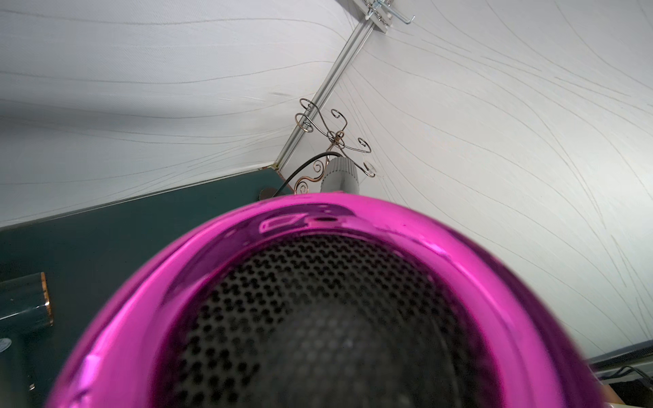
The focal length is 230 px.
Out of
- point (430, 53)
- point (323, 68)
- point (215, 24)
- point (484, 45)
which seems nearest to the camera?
point (215, 24)

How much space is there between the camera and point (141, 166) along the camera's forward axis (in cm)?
48.8

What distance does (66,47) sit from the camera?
277 mm

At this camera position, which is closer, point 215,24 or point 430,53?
point 215,24

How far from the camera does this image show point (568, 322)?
1.924 feet

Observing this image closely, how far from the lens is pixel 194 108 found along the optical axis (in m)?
0.478

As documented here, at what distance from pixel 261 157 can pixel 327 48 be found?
0.393 m

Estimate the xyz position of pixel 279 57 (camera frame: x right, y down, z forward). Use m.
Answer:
(-0.102, -0.306, 0.538)

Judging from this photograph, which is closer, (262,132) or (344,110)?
(262,132)

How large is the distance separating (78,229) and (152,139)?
206 millimetres

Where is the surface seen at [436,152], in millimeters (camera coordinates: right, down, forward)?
(326, -117, 653)

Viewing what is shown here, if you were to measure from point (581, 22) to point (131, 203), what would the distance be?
101.3cm

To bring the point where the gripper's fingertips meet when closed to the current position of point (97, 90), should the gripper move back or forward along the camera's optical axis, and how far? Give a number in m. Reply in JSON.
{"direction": "forward", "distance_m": 0.237}

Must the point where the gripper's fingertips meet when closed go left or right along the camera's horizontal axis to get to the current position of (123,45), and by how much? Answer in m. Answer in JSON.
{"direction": "left", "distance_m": 0.275}

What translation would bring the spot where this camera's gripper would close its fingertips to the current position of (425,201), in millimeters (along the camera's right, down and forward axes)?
(314, -37, 604)

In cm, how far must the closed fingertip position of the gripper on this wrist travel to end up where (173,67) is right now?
46.4

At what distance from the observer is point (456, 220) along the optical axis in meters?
0.667

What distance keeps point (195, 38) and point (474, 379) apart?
49.5 cm

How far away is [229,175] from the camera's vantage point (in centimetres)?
73.5

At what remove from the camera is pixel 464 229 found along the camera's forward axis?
0.662 metres

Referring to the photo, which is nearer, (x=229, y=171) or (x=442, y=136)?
(x=442, y=136)

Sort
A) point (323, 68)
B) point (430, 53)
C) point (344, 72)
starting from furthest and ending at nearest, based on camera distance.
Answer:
point (344, 72) → point (323, 68) → point (430, 53)

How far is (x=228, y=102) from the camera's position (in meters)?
0.531

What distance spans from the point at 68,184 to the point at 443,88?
32.91 inches

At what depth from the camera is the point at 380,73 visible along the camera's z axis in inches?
26.97

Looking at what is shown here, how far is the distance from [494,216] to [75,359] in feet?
2.518

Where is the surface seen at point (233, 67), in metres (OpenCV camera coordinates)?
(-0.184, -0.249, 0.472)
